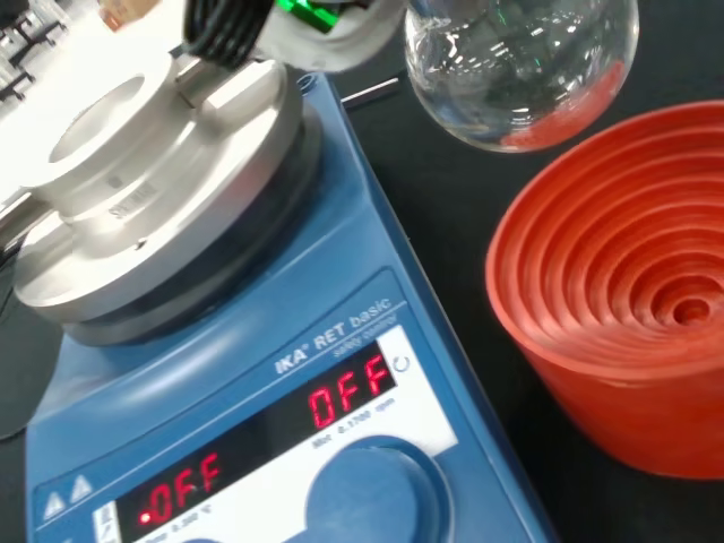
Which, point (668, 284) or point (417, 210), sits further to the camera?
point (417, 210)

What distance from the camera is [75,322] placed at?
25.4 centimetres

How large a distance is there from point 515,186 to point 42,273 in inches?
7.76

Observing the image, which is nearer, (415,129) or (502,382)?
(502,382)

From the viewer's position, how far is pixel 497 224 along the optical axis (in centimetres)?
29.0

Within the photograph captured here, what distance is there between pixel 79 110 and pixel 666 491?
26.1 cm

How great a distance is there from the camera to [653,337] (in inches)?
6.91

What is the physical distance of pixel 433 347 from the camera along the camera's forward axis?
19.6 centimetres

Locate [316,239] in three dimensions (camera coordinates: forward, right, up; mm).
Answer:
(238, -17, 12)

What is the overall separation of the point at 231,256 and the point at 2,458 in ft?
0.729

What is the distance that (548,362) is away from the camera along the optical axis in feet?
0.569

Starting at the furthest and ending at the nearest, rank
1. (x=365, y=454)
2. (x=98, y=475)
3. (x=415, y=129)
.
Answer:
(x=415, y=129)
(x=98, y=475)
(x=365, y=454)

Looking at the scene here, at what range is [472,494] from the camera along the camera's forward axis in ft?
0.579

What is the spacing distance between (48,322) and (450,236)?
11.72 inches

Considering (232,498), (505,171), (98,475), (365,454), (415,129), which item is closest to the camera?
(365,454)

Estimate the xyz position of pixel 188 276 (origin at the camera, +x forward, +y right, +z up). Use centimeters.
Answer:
(24.3, -6.2, -0.1)

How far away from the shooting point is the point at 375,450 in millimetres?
178

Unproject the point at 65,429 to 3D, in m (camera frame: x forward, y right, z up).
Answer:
(0.251, -0.108, -0.057)

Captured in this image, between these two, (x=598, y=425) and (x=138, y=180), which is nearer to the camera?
(x=598, y=425)

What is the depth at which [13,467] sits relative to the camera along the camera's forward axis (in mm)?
364

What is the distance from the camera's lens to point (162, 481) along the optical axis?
0.720ft

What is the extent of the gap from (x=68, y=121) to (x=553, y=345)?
0.223 m

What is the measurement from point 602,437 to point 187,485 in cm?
12.4
